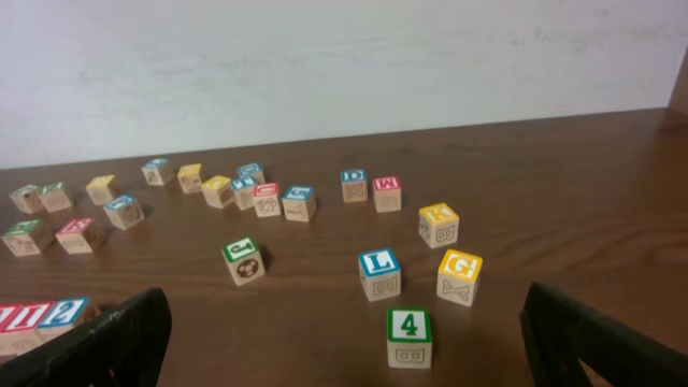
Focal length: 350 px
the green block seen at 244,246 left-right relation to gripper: left
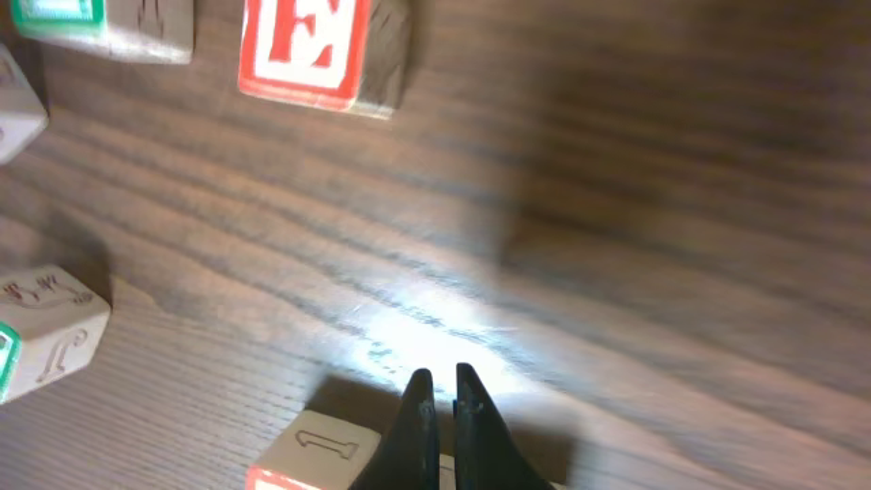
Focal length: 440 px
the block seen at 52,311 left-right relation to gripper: left
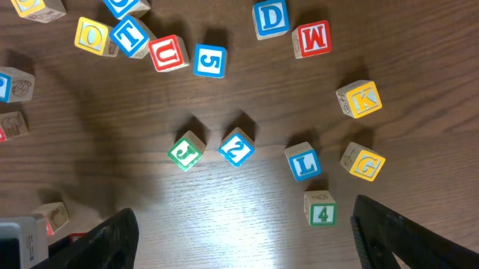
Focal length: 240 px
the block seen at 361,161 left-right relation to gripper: right
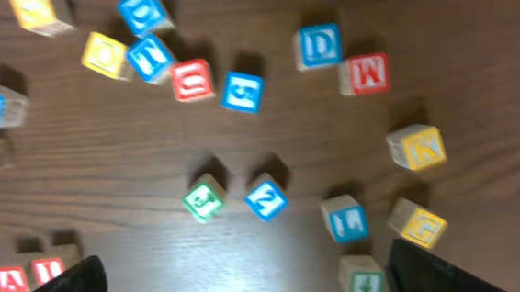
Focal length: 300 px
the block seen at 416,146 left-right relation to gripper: right
